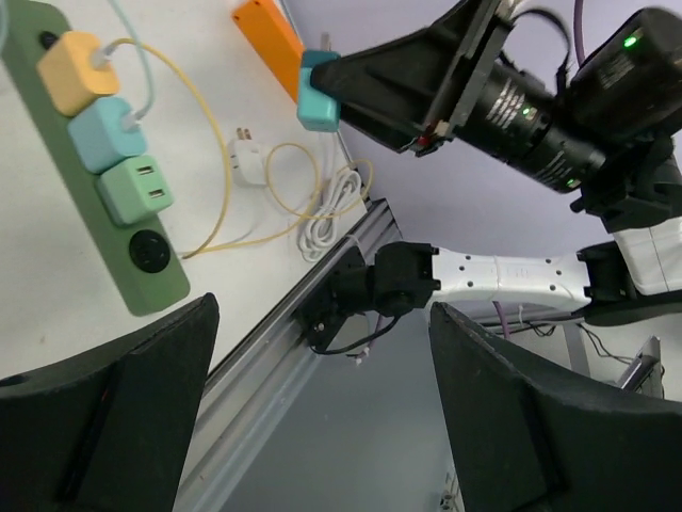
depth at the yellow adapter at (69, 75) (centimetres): 27.9
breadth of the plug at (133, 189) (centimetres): 4.9
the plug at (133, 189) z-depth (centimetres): 29.1
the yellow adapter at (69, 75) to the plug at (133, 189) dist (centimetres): 8.6
